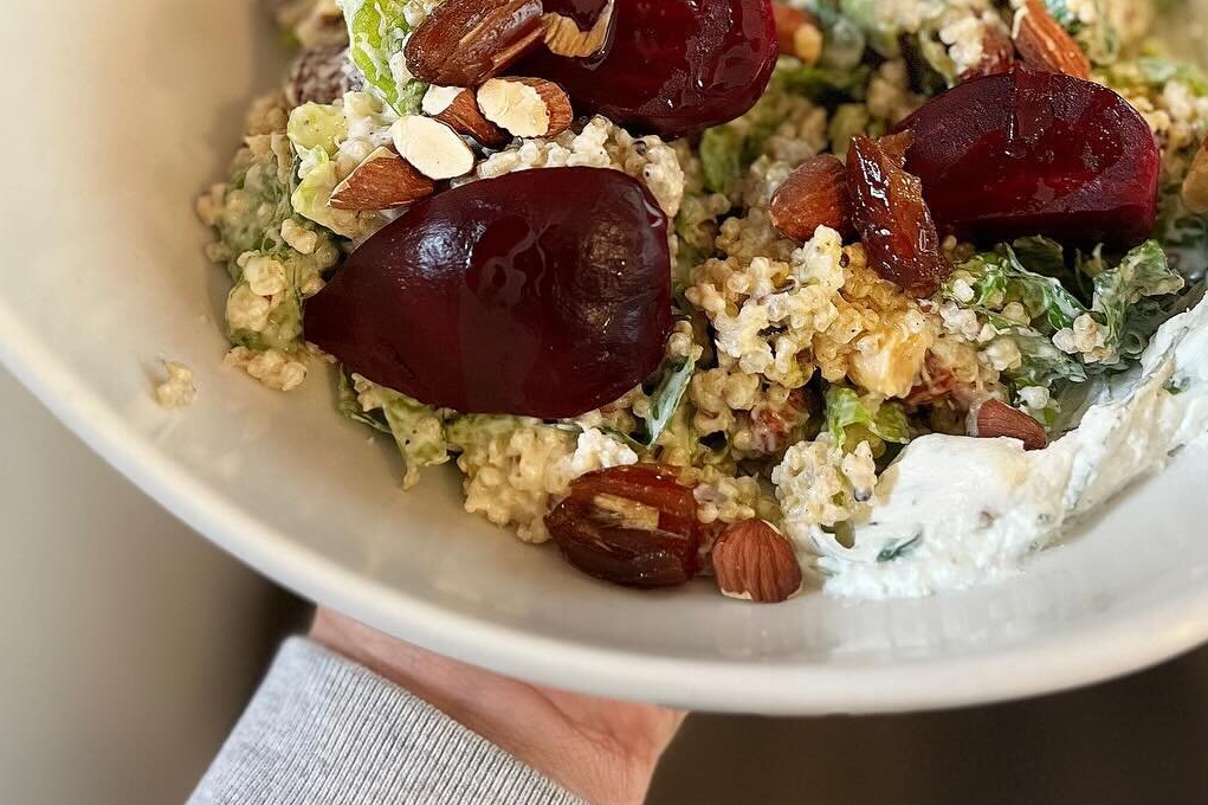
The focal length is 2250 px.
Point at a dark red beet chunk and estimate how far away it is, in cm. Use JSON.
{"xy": [509, 294], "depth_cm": 29.9}
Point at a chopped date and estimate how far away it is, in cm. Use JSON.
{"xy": [892, 216], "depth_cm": 31.1}
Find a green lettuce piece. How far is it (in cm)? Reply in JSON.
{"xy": [385, 25], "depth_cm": 32.0}
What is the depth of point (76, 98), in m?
0.312
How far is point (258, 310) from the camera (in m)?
0.312
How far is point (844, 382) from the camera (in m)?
0.312
